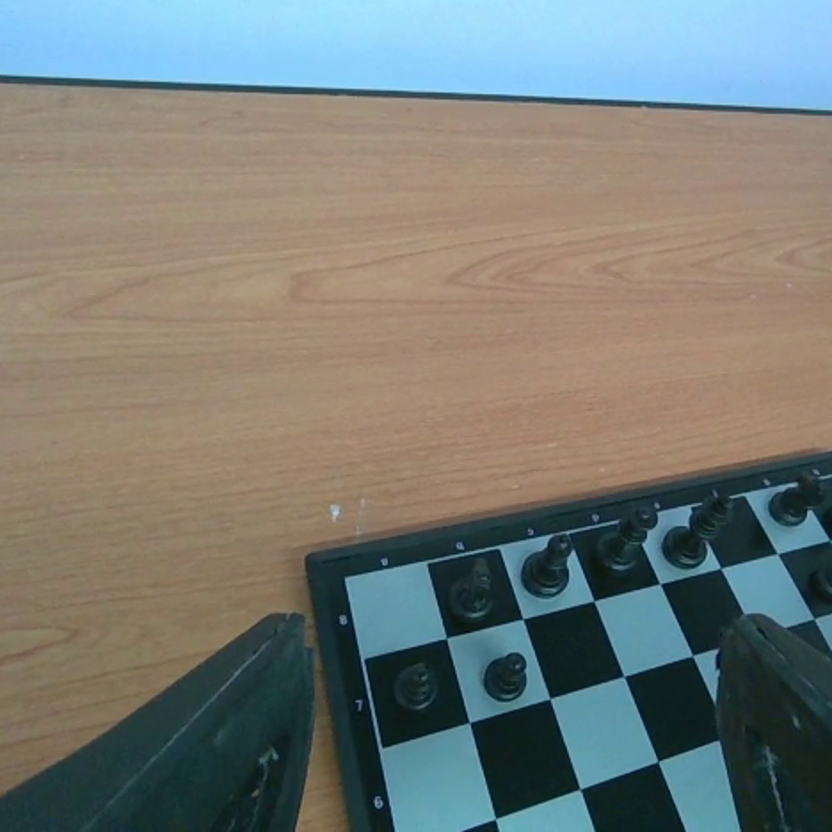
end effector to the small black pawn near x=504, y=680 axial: 0.117 m
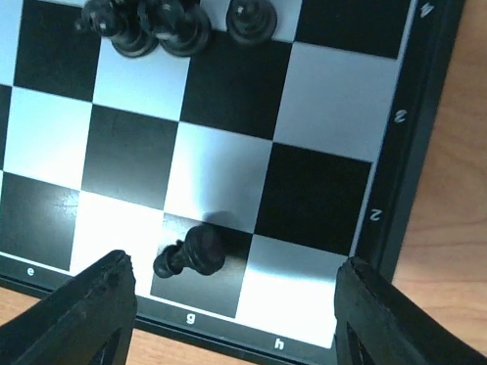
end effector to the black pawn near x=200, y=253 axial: 0.018 m
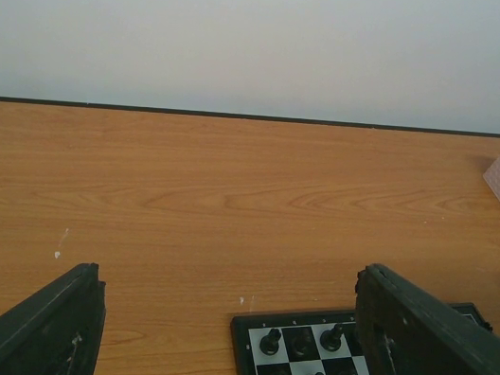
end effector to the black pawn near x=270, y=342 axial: 0.169 m
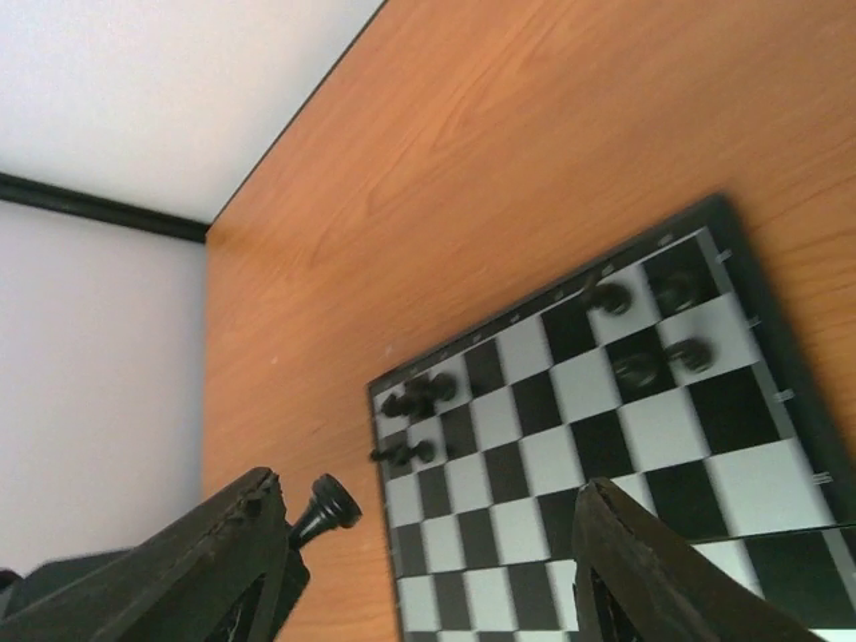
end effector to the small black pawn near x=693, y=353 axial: 0.123 m
